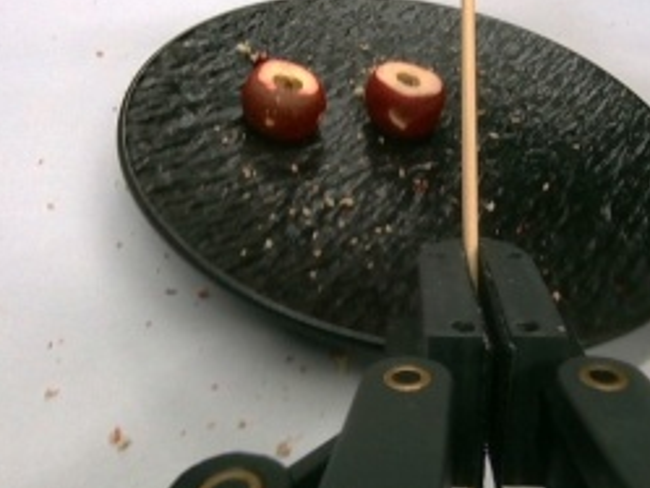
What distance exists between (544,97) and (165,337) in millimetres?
189

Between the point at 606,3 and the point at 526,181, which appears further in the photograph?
the point at 606,3

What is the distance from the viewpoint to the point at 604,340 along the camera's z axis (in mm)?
142

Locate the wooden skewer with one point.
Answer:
(465, 100)

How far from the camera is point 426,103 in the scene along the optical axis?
210 millimetres

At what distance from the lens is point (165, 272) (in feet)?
0.586

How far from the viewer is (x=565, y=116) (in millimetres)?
237

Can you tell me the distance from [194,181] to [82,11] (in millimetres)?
157

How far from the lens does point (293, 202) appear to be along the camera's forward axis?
0.187 metres

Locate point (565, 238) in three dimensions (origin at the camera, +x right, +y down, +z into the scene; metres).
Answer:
(0.082, -0.002, 0.184)

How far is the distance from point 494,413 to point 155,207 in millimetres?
116

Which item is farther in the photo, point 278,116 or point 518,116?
point 518,116

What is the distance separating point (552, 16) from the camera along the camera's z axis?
1.134ft

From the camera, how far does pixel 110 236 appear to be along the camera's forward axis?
0.188 m

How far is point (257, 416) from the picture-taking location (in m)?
0.147

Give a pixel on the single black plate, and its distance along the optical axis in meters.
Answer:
(586, 204), 0.198 meters

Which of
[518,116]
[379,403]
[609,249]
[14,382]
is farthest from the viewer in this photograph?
[518,116]

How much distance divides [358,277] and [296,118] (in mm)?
71

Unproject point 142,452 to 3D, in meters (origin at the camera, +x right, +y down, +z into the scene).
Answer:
(-0.042, 0.049, 0.140)
